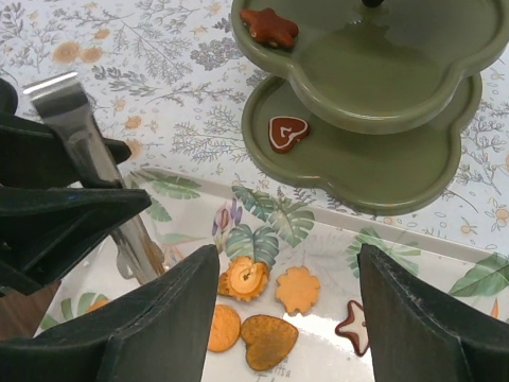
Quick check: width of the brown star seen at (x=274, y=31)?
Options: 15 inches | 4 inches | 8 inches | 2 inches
2 inches

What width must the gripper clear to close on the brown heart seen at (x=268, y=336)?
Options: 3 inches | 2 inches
2 inches

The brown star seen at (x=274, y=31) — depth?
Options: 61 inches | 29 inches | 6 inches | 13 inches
13 inches

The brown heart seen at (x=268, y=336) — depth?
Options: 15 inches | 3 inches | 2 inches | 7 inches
15 inches

